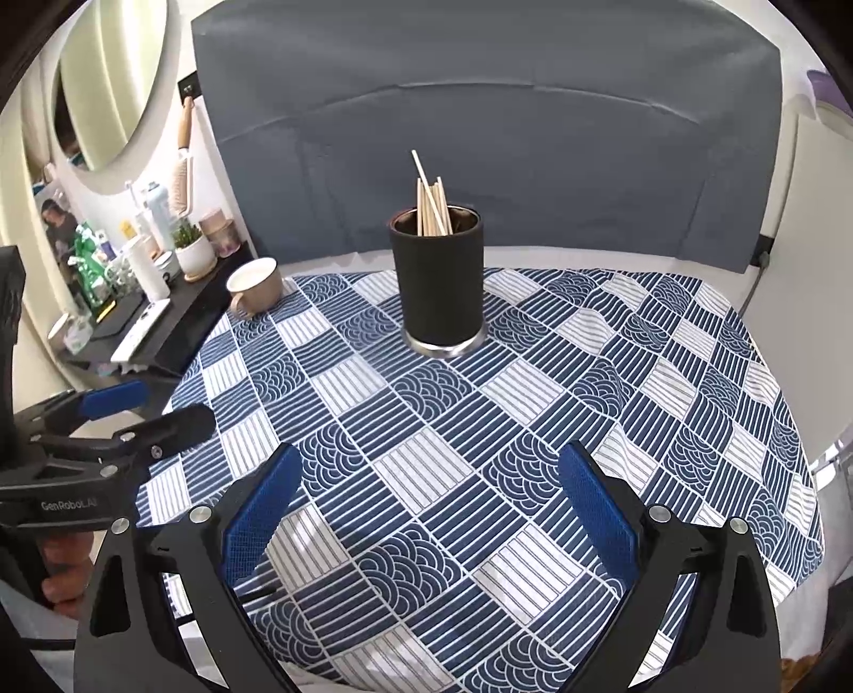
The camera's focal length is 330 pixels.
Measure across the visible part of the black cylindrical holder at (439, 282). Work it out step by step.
True span: about 9.9 cm
Edges: (398, 284), (482, 280)
Span in the image = sqrt((482 - 398)^2 + (284 - 280)^2) = 84 px
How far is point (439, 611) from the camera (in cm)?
21.7
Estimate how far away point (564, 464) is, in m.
0.111
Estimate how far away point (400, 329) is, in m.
0.468
